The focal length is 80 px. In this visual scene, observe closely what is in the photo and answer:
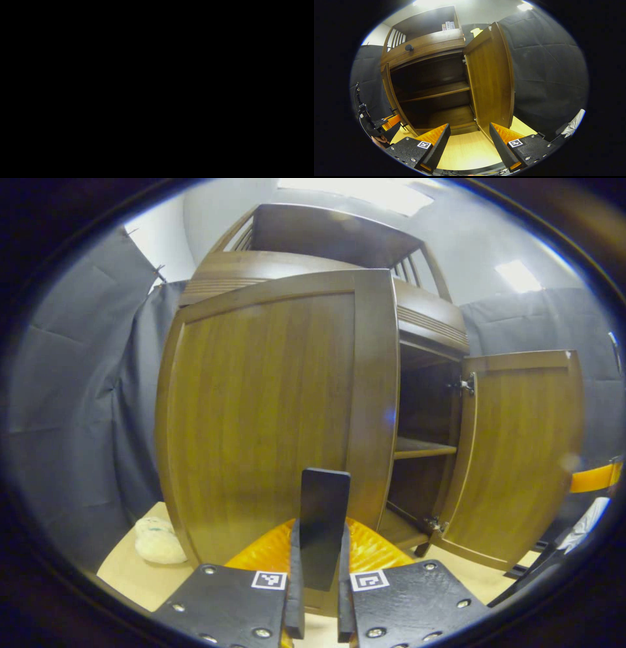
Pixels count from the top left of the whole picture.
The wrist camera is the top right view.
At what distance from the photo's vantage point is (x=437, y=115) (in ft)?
2.148

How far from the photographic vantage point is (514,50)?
0.690 metres

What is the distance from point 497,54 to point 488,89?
118 mm

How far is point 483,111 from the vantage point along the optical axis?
1.043ft

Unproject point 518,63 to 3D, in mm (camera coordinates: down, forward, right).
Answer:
(-293, 689, 499)

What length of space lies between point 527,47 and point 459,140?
1048 millimetres

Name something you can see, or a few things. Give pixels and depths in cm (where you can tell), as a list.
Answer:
- drawer knob [409, 47]: 24.2 cm
- brown wooden shoe cabinet [425, 44]: 27.7 cm
- light wooden floor [468, 152]

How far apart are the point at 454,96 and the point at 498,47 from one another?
67.3 centimetres

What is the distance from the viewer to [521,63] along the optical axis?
643 millimetres

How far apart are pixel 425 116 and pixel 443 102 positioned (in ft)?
0.814

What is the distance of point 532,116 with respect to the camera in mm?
569

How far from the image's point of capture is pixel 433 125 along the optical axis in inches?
19.84

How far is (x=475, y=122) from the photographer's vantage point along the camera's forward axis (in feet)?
1.663

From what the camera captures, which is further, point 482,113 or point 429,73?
point 429,73

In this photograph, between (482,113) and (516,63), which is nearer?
(482,113)

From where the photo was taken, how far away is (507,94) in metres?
0.144

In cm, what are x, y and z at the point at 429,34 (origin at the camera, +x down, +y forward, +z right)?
(-29.5, 26.7, -19.2)

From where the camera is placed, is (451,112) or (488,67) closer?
(488,67)
